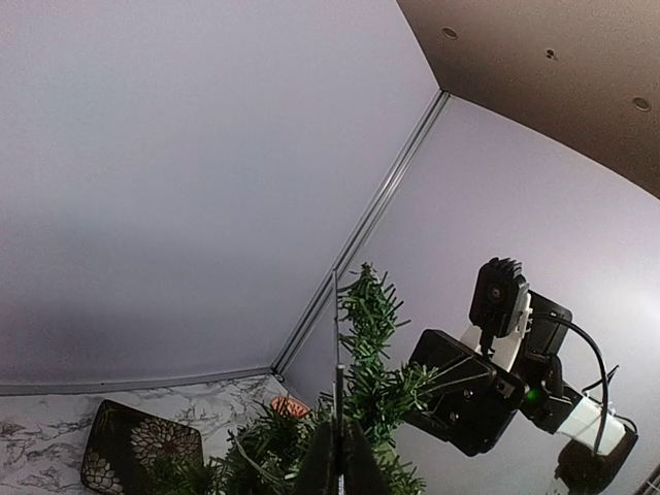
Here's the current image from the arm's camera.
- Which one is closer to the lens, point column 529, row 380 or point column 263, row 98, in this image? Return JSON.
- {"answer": "point column 529, row 380"}
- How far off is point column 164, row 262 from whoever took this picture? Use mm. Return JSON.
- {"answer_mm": 547}
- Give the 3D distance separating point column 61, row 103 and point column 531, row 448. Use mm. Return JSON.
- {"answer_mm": 1072}
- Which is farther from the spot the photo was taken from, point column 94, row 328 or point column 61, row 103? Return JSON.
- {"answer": "point column 94, row 328"}
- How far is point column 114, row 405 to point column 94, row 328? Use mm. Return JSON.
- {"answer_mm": 138}
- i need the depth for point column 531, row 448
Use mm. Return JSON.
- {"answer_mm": 641}
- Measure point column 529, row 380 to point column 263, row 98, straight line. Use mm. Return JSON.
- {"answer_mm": 547}
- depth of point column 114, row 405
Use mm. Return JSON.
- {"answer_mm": 477}
